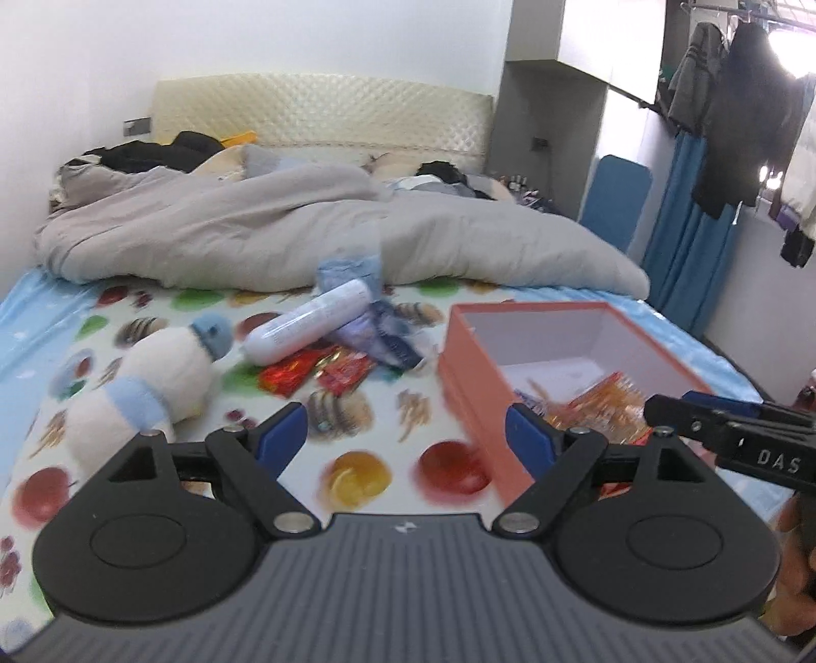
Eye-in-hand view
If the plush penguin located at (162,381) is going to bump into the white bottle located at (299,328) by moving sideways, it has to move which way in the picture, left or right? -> Right.
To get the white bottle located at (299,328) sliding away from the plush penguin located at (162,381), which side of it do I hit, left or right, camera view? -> Left.
